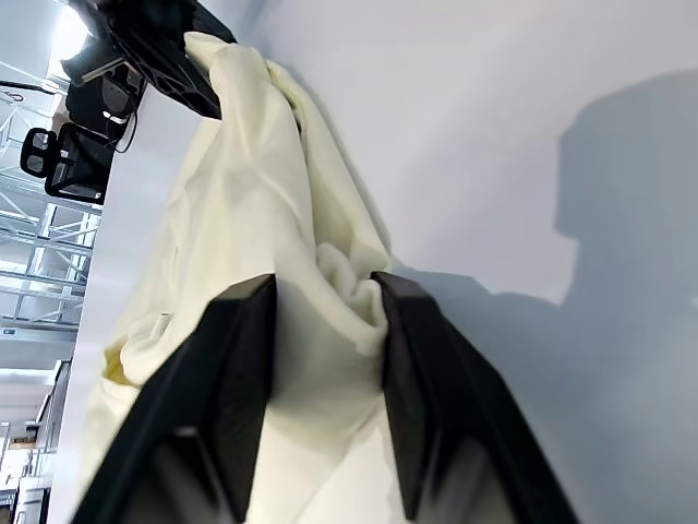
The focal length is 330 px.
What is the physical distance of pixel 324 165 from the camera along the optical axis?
12.3 cm

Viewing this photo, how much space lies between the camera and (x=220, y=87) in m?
0.166

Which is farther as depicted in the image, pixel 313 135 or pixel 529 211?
pixel 313 135

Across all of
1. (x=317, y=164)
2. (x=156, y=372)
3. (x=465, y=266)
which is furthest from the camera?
(x=317, y=164)

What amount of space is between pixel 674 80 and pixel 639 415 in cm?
6.9

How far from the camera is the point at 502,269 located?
0.082 metres

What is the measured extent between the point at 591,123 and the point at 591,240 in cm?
2.8

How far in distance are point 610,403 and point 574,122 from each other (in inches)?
2.51

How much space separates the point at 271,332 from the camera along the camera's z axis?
79 mm

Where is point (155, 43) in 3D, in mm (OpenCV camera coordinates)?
(-111, -135, 191)

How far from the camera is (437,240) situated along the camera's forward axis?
0.321 feet

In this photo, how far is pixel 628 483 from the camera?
67 millimetres

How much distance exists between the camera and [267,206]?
0.117 metres

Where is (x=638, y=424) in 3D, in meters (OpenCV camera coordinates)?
(0.060, 0.030, 0.067)

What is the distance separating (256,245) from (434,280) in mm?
61

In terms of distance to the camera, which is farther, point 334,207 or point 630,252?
point 334,207

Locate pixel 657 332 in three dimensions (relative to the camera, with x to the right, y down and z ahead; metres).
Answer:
(0.062, 0.011, 0.066)

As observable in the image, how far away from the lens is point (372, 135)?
0.436 feet

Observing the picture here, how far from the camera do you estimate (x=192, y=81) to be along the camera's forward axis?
0.195 m

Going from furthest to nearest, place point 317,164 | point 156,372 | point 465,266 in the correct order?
point 317,164 → point 465,266 → point 156,372

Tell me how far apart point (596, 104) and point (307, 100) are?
112 mm

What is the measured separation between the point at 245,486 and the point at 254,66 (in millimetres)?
179

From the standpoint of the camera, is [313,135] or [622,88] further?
[313,135]
